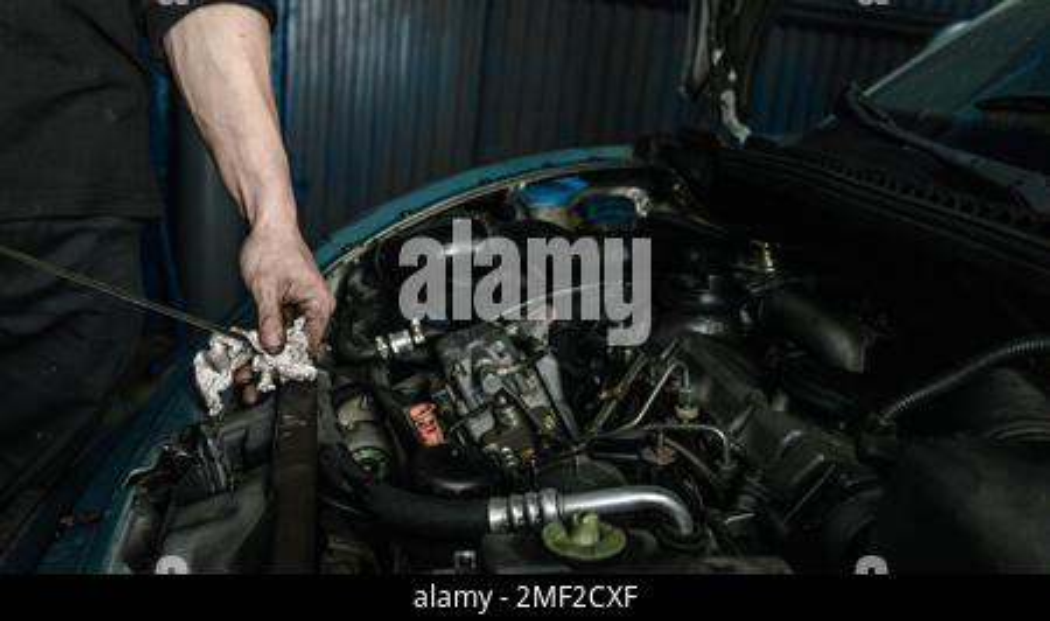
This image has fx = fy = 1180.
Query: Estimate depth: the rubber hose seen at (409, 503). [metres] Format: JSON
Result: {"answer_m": 1.15}
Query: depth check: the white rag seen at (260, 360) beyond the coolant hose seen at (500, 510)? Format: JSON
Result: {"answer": true}
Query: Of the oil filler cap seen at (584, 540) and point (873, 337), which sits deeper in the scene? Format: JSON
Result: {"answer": "point (873, 337)"}
